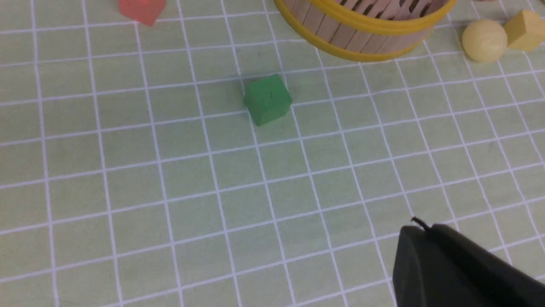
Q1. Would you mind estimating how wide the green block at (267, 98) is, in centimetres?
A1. Looks like 4.4 cm.

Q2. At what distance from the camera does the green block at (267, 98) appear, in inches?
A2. About 14.8 in.

